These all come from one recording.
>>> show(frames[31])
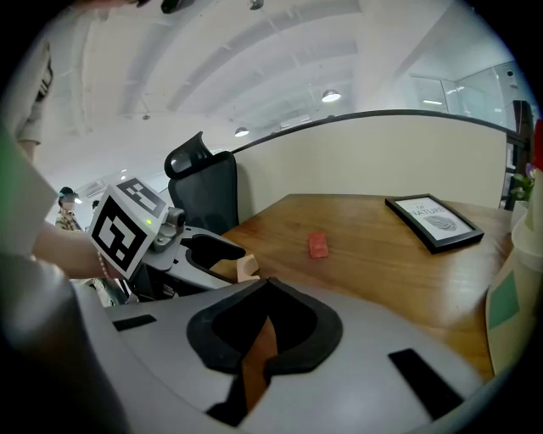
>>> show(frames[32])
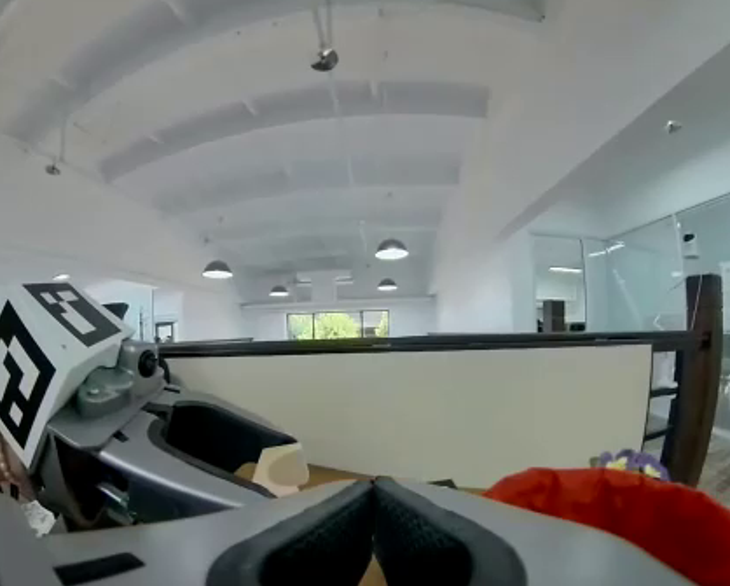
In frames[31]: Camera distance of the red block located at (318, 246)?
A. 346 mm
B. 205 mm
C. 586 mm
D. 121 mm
B
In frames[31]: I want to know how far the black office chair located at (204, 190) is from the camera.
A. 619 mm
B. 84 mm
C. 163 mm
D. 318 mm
A
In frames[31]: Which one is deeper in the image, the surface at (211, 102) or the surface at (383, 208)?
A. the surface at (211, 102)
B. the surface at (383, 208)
A
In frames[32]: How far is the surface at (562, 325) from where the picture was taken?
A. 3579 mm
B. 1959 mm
B
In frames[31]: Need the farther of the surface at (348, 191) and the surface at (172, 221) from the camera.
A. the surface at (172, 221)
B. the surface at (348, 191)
B
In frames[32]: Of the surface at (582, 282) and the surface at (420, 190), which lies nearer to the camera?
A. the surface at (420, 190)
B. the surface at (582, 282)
B
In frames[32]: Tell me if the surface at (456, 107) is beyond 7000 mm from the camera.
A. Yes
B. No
B
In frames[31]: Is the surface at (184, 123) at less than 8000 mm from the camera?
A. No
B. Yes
B
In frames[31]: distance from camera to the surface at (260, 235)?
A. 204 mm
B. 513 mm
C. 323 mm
C
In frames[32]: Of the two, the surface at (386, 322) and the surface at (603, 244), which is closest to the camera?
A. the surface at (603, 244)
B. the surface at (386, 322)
A
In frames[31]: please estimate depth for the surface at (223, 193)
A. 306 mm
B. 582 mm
B
